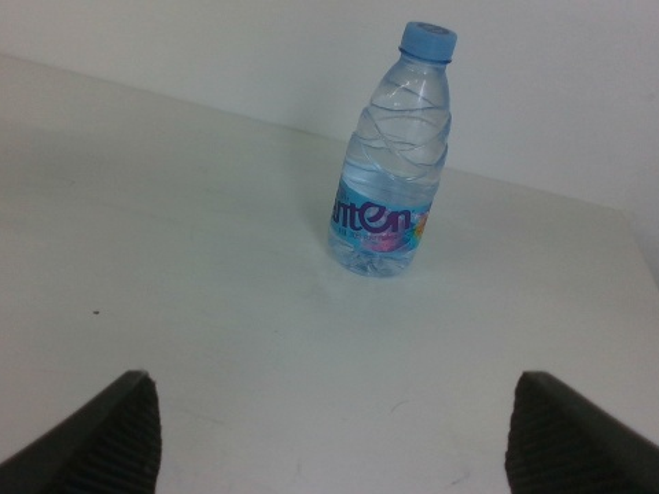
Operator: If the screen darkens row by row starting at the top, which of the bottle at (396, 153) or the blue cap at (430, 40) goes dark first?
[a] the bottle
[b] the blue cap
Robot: b
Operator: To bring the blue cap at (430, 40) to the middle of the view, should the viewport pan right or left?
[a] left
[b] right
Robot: b
